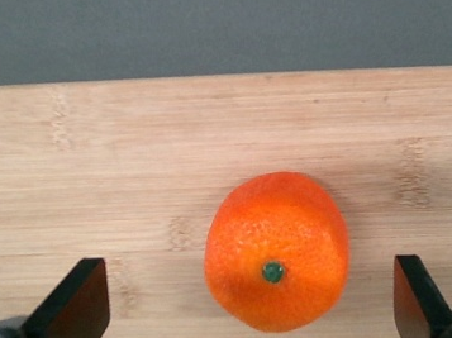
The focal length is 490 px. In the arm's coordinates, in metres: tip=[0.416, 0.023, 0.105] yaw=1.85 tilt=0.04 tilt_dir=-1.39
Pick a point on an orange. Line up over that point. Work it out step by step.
Orange: pixel (277, 246)
Going straight down, the gripper lands at: (262, 244)
Offset right in the image: about 0.006 m
Offset up in the image: about -0.001 m
Image right, in the arm's axes = (cos(yaw), sin(yaw)) = (cos(1.85), sin(1.85)) = (-0.276, 0.961)
Image up, in the arm's axes = (-sin(yaw), cos(yaw)) = (-0.961, -0.276)
Move = offset right * image right + offset up * image up = 0.006 * (-0.276, 0.961) + (-0.001) * (-0.961, -0.276) = (-0.001, 0.006) m
Target = tip + move = (0.416, 0.023) + (-0.001, 0.006) = (0.415, 0.029) m
Length of the move = sqrt((-0.001)^2 + 0.006^2) = 0.006 m
Lined up before the move (within 0.02 m)? 0.006 < 0.02, so yes
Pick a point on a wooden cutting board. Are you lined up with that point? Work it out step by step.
Wooden cutting board: pixel (31, 179)
Going straight down, the gripper lands at: (262, 244)
Offset right in the image: about -0.129 m
Offset up in the image: about 0.016 m
Image right, in the arm's axes = (cos(yaw), sin(yaw)) = (cos(1.85), sin(1.85)) = (-0.276, 0.961)
Image up, in the arm's axes = (-sin(yaw), cos(yaw)) = (-0.961, -0.276)
Move = offset right * image right + offset up * image up = -0.129 * (-0.276, 0.961) + 0.016 * (-0.961, -0.276) = (0.020, -0.128) m
Target = tip + move = (0.416, 0.023) + (0.020, -0.128) = (0.436, -0.105) m
Length of the move = sqrt(0.020^2 + (-0.128)^2) = 0.130 m
Lined up (within 0.02 m)? 0.130 >= 0.02, so no
